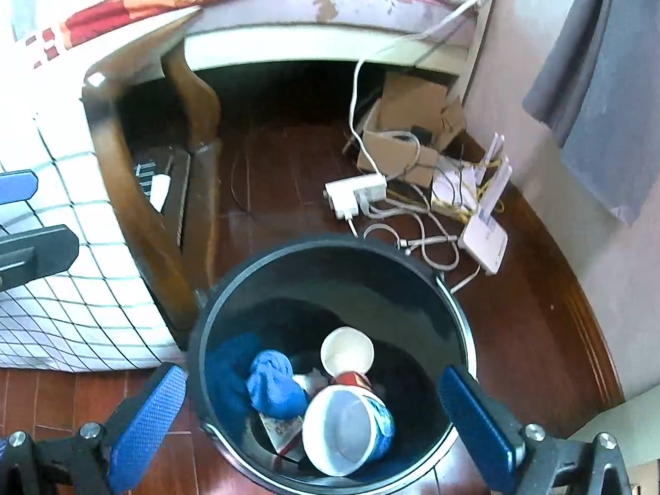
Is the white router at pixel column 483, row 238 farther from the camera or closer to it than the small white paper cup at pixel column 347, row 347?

farther

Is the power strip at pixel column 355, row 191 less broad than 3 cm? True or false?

false

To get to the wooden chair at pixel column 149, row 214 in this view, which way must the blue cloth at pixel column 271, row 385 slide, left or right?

left

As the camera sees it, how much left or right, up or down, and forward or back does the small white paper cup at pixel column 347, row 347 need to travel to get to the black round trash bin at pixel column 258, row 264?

9.9 cm left, 10.7 cm up, 11.9 cm back

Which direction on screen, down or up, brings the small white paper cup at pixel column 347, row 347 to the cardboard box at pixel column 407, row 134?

up

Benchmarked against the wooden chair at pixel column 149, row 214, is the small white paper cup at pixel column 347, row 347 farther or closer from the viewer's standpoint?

farther

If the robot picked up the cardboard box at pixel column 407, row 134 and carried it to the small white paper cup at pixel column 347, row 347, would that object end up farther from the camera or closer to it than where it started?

closer

